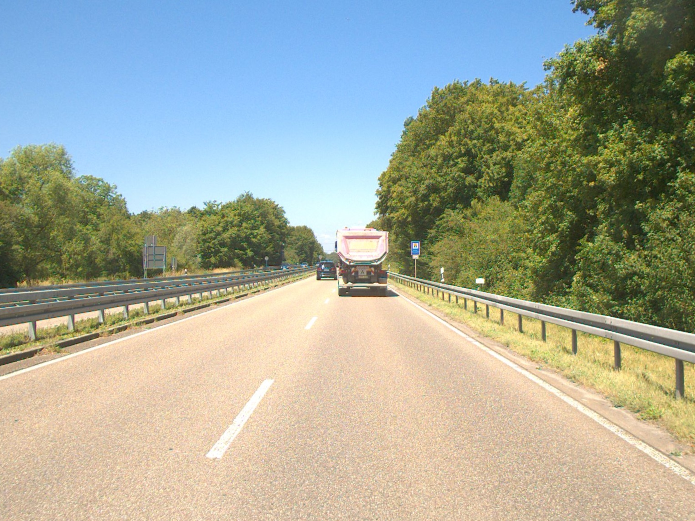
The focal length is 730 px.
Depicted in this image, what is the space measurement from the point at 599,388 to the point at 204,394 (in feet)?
15.7

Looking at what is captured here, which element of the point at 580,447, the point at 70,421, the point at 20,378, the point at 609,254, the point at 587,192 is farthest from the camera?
the point at 587,192

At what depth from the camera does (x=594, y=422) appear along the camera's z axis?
704 centimetres

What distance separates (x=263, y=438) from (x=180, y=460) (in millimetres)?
867

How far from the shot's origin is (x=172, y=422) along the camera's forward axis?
723cm

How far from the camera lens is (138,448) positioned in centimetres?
615

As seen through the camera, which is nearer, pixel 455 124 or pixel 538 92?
pixel 538 92

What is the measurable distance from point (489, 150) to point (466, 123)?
7.80ft

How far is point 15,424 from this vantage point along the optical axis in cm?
710

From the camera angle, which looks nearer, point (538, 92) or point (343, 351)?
point (343, 351)

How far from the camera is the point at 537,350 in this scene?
12.0 metres

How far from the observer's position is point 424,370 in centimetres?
1063

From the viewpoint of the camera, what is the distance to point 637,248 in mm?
15345

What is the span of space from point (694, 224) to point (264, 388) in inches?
340

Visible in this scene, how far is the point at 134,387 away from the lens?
9.34m

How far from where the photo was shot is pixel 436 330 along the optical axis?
17.1 metres

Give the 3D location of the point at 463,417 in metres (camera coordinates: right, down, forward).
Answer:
(1.16, 1.49, 7.30)

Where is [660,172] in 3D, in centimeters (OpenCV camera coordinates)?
(655, -175, 1517)

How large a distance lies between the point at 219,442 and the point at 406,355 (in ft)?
20.8

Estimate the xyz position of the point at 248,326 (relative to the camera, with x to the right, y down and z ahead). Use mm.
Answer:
(-2487, 1579, 18485)

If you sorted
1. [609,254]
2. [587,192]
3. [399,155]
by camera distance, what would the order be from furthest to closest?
1. [399,155]
2. [587,192]
3. [609,254]

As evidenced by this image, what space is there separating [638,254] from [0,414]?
12.3 m

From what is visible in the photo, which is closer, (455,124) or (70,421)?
(70,421)
